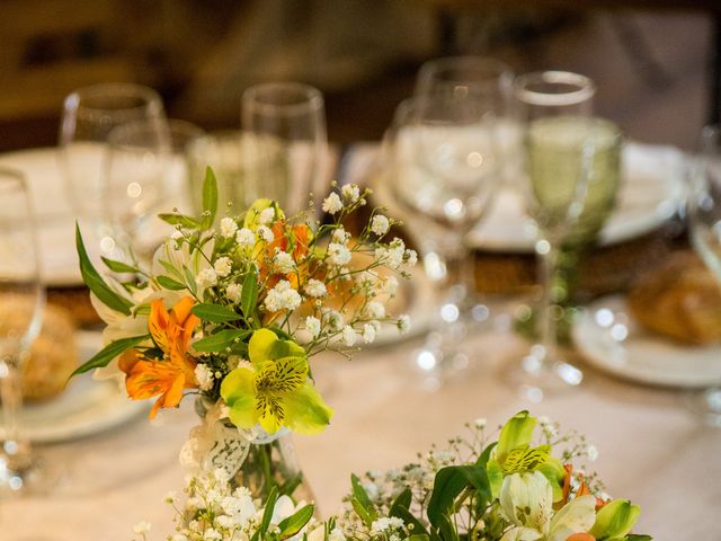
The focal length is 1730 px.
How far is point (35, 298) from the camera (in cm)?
111.7
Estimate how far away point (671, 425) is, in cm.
117.3
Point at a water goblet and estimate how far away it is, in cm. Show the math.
Pixel: (285, 141)
Edge pixels: (278, 82), (294, 212)
Apparent span = √((294 - 278)² + (212 - 82)²) = 131 px
True span ≈ 9.5 cm
Distance = focal length · true span / apparent span = 1730 · 9.5 / 131 = 125.5 cm
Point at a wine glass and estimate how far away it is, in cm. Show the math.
Pixel: (557, 197)
Edge pixels: (541, 398), (561, 73)
Apparent span = √((561 - 541)² + (398 - 73)²) = 326 px
True span ≈ 22.8 cm
Distance = focal length · true span / apparent span = 1730 · 22.8 / 326 = 121.0 cm
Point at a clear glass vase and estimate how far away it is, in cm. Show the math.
Pixel: (246, 457)
Edge pixels: (192, 431), (312, 493)
Apparent span = √((312 - 192)² + (493 - 431)²) = 135 px
True span ≈ 7.1 cm
Distance = focal length · true span / apparent span = 1730 · 7.1 / 135 = 91.0 cm
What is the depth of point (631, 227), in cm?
137.3
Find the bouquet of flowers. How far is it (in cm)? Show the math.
Pixel: (246, 317)
Edge pixels: (73, 374), (404, 246)
Apparent span = √((404 - 73)² + (374 - 246)²) = 355 px
True span ≈ 17.8 cm
Distance = focal length · true span / apparent span = 1730 · 17.8 / 355 = 86.7 cm
